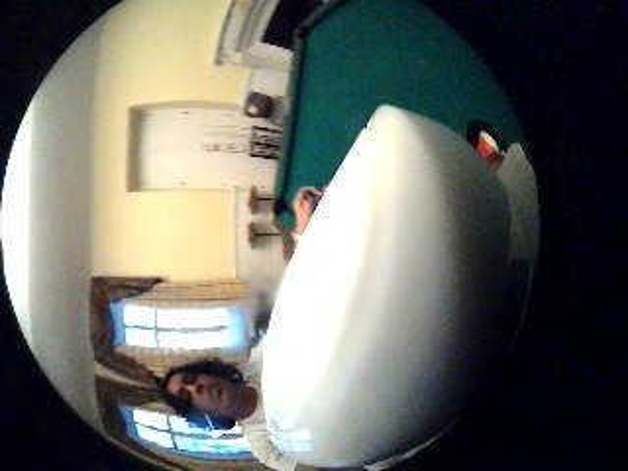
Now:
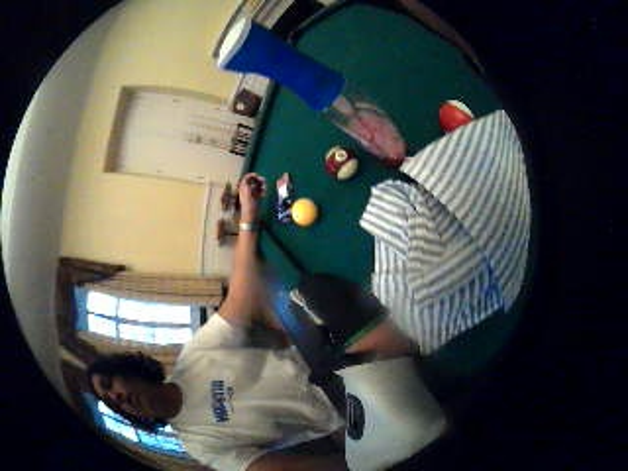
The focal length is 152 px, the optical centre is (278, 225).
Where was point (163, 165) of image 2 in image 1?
[186, 178]
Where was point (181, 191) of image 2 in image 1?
[208, 200]
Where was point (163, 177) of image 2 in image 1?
[188, 189]
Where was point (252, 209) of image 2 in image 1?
[305, 220]
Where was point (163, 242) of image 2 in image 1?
[197, 251]
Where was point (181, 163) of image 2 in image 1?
[204, 174]
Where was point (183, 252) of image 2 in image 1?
[217, 258]
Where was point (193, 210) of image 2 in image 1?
[222, 217]
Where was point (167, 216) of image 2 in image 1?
[198, 226]
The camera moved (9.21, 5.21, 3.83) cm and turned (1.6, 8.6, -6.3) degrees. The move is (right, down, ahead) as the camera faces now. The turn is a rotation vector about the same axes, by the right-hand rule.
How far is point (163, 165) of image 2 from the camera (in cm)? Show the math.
In image 1: (186, 178)
Lens distortion: too large to triangulate
Estimated depth: about 199.7 cm
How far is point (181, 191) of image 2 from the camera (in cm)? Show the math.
In image 1: (208, 200)
Lens distortion: too large to triangulate
Estimated depth: about 217.2 cm
